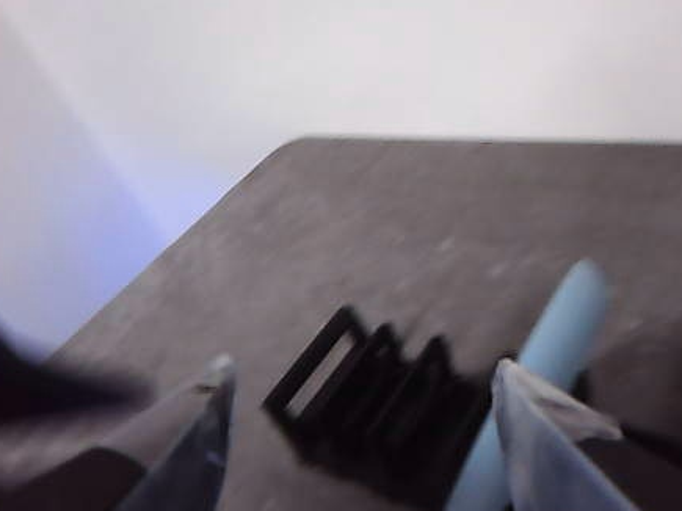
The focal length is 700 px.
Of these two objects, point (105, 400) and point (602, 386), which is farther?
point (602, 386)

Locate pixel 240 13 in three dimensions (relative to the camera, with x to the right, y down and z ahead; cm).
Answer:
(-14.1, -34.1, 99.7)

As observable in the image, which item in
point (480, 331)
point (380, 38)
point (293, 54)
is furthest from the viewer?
point (293, 54)

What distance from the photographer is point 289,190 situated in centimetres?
99.6

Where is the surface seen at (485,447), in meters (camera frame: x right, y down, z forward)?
(0.073, 0.097, 0.356)

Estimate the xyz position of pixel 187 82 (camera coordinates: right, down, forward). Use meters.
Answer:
(-0.255, -0.289, 1.185)

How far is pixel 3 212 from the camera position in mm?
1456

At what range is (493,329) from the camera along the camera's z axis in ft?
2.083

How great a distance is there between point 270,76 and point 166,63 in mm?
226

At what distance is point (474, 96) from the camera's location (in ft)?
2.828

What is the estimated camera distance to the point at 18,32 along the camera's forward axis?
1386 mm

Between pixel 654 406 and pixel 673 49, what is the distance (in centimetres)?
36.2

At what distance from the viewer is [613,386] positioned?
21.34 inches

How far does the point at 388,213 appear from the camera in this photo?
2.784 ft

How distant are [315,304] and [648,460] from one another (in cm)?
67.6

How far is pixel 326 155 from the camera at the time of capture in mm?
1034

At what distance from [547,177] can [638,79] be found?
13.6cm

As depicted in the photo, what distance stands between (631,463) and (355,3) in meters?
0.847

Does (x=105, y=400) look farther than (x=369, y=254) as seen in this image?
No

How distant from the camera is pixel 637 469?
0.091 metres

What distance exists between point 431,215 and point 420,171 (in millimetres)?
104

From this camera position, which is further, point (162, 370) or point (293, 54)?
point (293, 54)

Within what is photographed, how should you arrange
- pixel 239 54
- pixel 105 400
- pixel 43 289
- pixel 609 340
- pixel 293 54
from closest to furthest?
pixel 105 400
pixel 609 340
pixel 293 54
pixel 239 54
pixel 43 289
